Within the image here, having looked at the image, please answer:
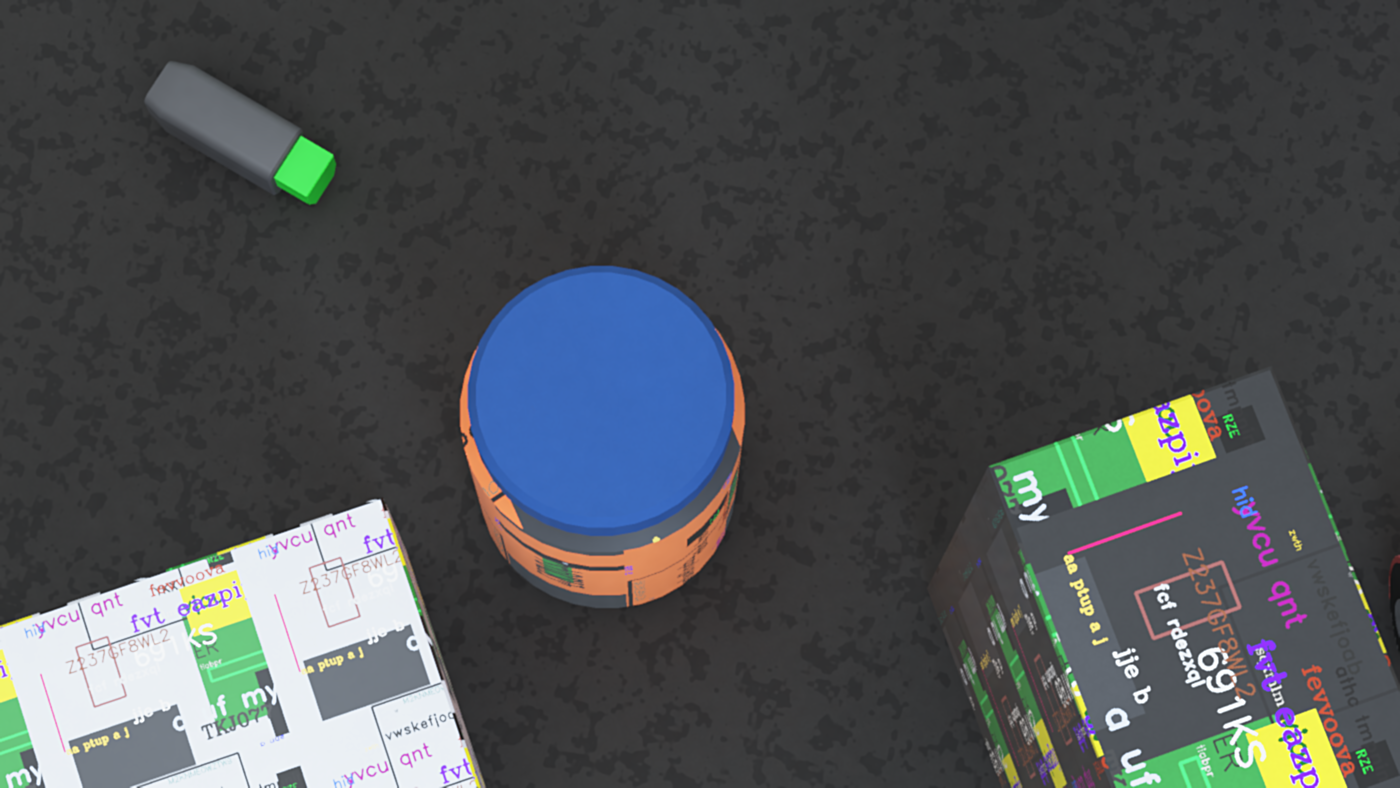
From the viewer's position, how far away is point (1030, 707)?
78.0 centimetres

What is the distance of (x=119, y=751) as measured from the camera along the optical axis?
0.798 m

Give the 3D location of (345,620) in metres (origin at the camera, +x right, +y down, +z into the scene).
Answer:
(-0.081, 0.052, 0.805)

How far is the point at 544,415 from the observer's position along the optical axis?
0.779 meters

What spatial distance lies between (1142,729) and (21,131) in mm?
357

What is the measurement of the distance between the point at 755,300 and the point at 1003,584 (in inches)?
6.54

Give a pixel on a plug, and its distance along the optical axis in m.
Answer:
(238, 133), 0.889 m

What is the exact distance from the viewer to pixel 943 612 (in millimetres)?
870

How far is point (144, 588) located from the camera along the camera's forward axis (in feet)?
2.643

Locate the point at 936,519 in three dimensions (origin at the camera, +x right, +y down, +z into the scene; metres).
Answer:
(0.060, 0.032, 0.890)

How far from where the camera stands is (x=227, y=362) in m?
0.896

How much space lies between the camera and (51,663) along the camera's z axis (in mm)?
802

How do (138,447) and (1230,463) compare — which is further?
(138,447)

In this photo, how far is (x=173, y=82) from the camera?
0.892 m

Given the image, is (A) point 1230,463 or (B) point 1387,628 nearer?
(A) point 1230,463

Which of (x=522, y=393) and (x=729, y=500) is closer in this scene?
(x=522, y=393)

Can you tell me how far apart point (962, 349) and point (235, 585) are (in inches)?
8.04

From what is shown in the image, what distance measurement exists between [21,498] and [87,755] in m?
0.111
